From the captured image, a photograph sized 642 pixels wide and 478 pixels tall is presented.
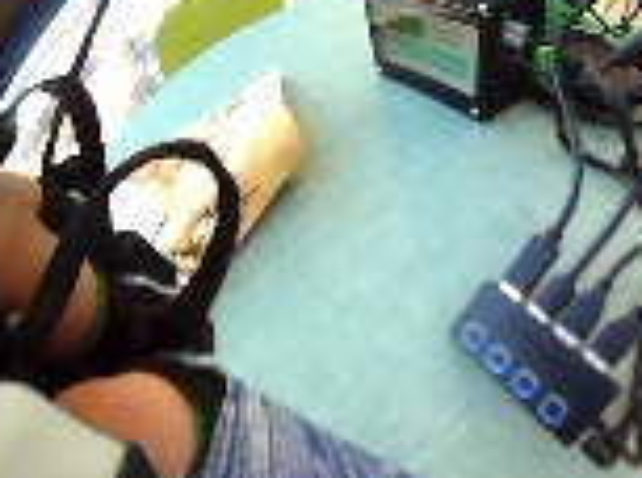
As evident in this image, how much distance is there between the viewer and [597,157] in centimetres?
18.7

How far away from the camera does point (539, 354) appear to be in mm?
123

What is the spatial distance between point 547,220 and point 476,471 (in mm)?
160

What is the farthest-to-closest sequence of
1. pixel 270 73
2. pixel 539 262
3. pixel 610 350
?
pixel 270 73 > pixel 539 262 > pixel 610 350

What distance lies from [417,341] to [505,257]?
0.240 feet

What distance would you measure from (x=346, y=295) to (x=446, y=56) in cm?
18.1

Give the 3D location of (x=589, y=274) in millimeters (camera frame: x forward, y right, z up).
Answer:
(158, 154, -13)

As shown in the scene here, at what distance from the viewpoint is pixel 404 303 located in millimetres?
193

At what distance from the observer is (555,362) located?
116 mm

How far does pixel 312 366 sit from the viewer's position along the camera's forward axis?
0.198 m

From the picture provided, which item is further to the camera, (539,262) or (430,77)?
(430,77)

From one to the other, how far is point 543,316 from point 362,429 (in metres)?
0.114

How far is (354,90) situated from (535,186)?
189 millimetres

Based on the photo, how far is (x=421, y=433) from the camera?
15.4 cm

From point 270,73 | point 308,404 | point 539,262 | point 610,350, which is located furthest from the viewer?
point 270,73

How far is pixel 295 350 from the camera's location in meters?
0.207

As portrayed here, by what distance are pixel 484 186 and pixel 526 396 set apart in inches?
5.62

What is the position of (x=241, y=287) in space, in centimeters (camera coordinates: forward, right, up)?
(24.9, -5.8, -3.0)

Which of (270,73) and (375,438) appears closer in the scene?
(375,438)

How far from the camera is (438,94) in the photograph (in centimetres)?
26.3

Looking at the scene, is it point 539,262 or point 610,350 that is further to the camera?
point 539,262

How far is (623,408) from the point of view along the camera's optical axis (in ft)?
0.370

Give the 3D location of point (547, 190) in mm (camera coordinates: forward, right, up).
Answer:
(196, 143, 40)
